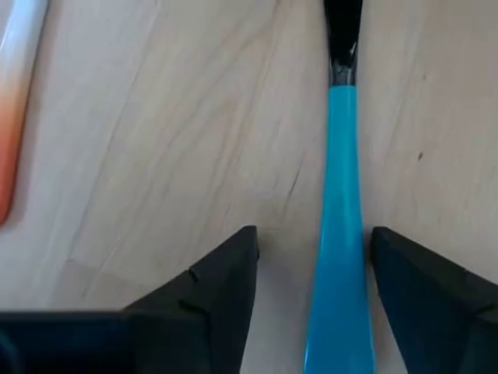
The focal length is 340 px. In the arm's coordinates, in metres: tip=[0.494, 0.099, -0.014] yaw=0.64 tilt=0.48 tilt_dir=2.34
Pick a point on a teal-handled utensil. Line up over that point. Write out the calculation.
Teal-handled utensil: pixel (339, 208)
Going straight down, the gripper lands at: (320, 243)
Offset right in the picture ≈ 0.006 m
Offset up in the picture ≈ 0.011 m
Picture right, in the arm's axes = (cos(yaw), sin(yaw)) = (cos(0.64), sin(0.64)) = (0.802, 0.597)
Picture up, in the arm's axes = (-sin(yaw), cos(yaw)) = (-0.597, 0.802)
Move = offset right × picture right + offset up × picture up = 0.006 × (0.802, 0.597) + 0.011 × (-0.597, 0.802) = (-0.002, 0.012) m
New position = tip + move = (0.494, 0.099) + (-0.002, 0.012) = (0.492, 0.111) m
Length of the move = √((-0.002)² + 0.012²) = 0.012 m
Lined up already (within 0.02 m)? 0.012 < 0.02, so yes
